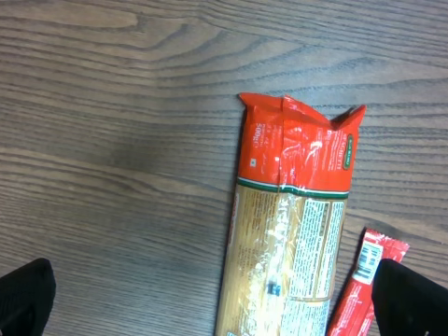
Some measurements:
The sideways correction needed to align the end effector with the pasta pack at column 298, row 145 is 6.1 centimeters to the right.
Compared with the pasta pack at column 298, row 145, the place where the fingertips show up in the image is lower.
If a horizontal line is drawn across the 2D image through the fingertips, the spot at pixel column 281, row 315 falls below it.
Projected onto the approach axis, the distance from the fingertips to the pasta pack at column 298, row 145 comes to 12.2 centimeters.
